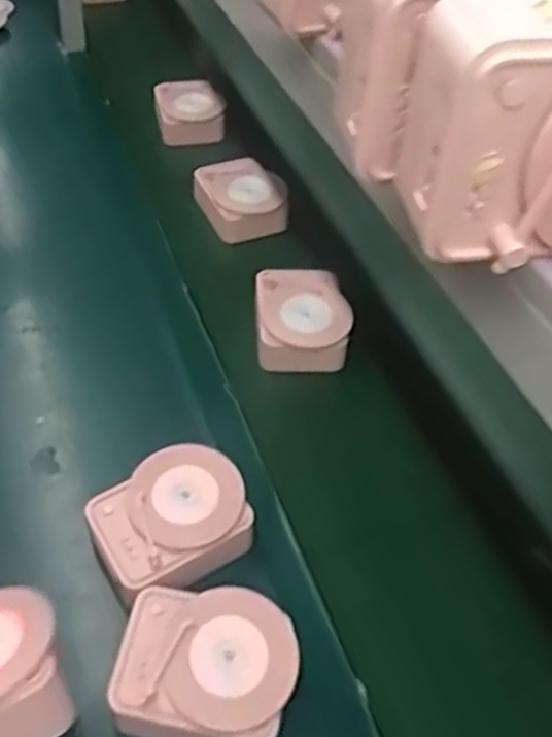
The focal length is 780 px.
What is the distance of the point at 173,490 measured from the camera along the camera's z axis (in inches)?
28.04

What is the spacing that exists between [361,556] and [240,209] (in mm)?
454

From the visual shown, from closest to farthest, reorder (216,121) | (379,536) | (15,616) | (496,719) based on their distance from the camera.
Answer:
(15,616), (496,719), (379,536), (216,121)

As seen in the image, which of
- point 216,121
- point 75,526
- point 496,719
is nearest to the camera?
point 75,526

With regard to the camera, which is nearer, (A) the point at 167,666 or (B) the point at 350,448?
(A) the point at 167,666

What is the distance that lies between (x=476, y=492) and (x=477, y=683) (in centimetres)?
19.3

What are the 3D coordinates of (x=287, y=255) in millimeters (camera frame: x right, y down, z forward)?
(17, -159, 1082)

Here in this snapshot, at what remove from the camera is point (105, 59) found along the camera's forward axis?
4.548 feet

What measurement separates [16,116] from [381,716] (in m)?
1.138

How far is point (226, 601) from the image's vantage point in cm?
64.4

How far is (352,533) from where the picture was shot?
949mm

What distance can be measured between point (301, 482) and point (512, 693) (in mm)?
305

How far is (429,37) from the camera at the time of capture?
28.6cm

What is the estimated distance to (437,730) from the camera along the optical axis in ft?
2.855

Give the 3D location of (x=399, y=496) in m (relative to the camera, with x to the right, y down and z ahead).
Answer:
(0.142, 0.144, 0.952)

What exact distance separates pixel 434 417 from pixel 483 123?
72.3cm

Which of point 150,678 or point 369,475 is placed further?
point 369,475

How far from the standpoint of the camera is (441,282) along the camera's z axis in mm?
343

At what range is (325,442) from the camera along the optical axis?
3.248ft

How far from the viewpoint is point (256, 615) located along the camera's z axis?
0.639 m

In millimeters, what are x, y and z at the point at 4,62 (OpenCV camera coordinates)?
(-510, -574, 1390)

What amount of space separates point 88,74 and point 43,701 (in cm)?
117.3

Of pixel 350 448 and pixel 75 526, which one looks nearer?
pixel 75 526
